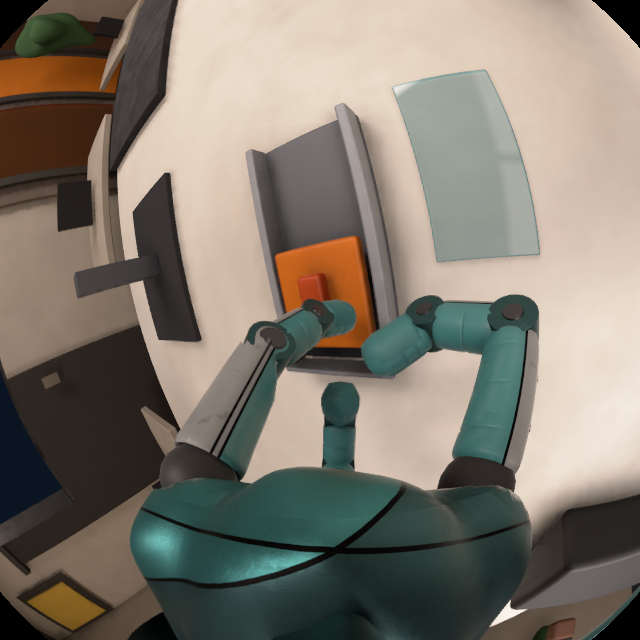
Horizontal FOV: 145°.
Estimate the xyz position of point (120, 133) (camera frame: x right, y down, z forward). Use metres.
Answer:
(-0.417, -0.390, 0.306)

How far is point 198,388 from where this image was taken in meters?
0.373

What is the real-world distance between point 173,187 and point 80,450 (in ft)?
6.419

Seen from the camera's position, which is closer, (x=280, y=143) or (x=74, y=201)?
(x=280, y=143)

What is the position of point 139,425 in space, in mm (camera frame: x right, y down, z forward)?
(-1367, 799, 1460)

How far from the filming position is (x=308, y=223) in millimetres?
178

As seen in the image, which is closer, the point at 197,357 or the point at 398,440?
the point at 398,440

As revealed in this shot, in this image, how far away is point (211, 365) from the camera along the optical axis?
324 millimetres

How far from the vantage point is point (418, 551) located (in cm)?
1.9

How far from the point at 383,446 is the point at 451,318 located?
180 millimetres

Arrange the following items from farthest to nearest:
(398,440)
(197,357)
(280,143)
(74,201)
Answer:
1. (74,201)
2. (197,357)
3. (398,440)
4. (280,143)

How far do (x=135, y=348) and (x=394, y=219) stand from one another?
1.980 metres

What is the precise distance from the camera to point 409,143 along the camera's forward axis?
130 mm

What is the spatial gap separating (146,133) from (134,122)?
4.8cm

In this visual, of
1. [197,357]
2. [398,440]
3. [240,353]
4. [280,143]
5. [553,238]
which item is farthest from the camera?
[197,357]

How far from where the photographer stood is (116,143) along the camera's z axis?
32.3 cm

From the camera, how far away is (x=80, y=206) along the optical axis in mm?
830

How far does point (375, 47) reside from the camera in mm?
108

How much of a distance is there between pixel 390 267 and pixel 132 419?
6.780ft

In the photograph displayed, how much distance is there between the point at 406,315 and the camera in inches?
3.71

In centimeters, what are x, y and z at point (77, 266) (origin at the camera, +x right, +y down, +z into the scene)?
(-168.9, -37.3, 115.8)

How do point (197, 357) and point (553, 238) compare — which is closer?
point (553, 238)

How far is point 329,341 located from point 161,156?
364 mm
